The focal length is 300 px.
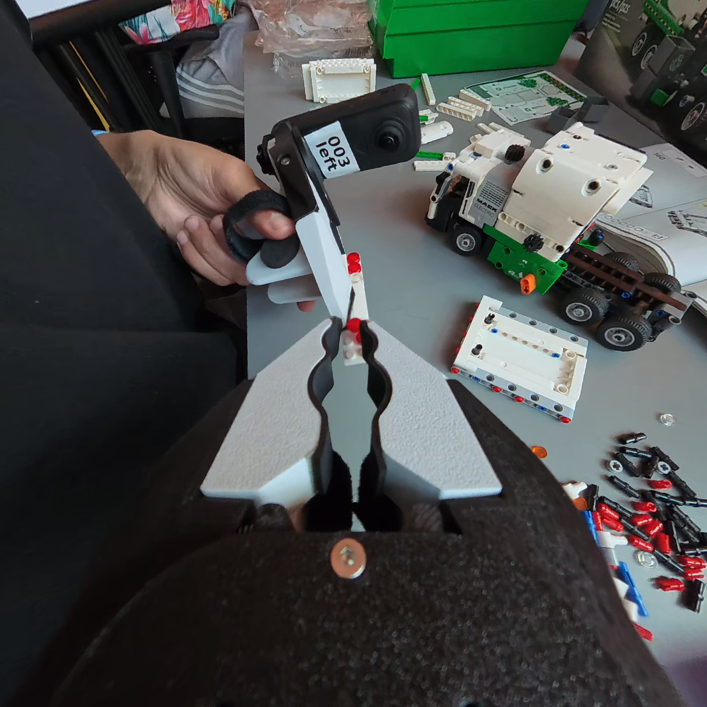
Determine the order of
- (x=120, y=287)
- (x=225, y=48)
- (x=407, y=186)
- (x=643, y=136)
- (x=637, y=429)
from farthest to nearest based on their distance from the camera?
(x=225, y=48)
(x=643, y=136)
(x=407, y=186)
(x=637, y=429)
(x=120, y=287)

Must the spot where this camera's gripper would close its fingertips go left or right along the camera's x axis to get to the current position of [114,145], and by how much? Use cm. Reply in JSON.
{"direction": "left", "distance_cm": 17.1}

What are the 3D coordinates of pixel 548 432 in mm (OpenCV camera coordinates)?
(137, 55, 208)

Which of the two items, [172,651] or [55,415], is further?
[55,415]

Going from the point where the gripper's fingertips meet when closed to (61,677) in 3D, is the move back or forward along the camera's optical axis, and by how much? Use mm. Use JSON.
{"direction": "back", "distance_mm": 111}

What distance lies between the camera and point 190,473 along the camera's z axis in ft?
0.221

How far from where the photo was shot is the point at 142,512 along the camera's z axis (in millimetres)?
60

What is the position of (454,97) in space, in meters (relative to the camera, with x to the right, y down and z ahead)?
(0.141, -0.358, 0.415)

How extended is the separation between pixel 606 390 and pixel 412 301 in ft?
0.526

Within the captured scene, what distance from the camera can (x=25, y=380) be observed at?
115 millimetres

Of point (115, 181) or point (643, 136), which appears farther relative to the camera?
point (643, 136)

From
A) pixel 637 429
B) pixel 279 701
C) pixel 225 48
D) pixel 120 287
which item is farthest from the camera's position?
pixel 225 48

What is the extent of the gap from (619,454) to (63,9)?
2.378 feet

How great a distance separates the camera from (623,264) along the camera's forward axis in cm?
24.0

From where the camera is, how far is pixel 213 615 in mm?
43

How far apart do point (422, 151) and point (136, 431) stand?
0.407 m

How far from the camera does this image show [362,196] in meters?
0.332

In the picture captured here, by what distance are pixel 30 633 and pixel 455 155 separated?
0.485 metres

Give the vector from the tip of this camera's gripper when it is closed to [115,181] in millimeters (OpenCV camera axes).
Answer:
(-148, -92, 33)

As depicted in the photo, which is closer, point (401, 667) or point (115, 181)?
point (401, 667)

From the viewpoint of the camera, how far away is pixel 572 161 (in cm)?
19.1

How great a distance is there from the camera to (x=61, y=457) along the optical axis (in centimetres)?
12.2

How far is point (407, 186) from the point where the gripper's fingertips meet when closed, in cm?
26.5

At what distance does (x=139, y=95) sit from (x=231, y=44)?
529 mm

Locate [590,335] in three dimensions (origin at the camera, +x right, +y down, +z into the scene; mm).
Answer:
(195, -15, 244)

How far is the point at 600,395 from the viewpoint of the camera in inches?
8.66

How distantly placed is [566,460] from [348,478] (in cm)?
14.7
